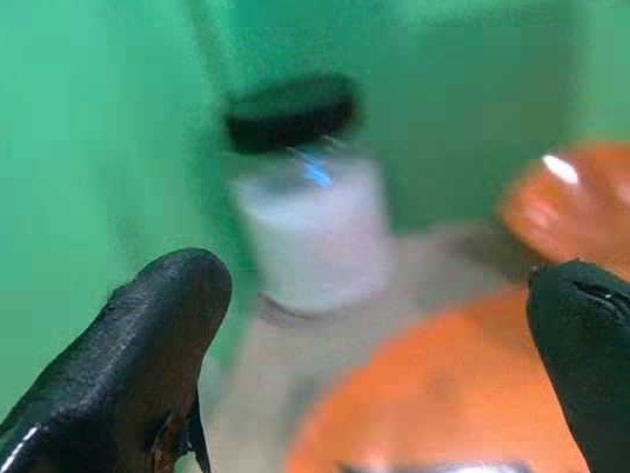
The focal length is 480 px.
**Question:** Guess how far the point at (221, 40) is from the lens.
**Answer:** 0.370 metres

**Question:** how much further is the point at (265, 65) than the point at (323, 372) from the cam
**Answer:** 0.058 metres

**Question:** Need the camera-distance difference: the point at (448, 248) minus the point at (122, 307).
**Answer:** 0.337 metres

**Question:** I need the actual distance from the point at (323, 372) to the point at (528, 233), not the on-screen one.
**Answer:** 0.168 metres

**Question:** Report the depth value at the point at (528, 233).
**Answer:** 0.321 metres

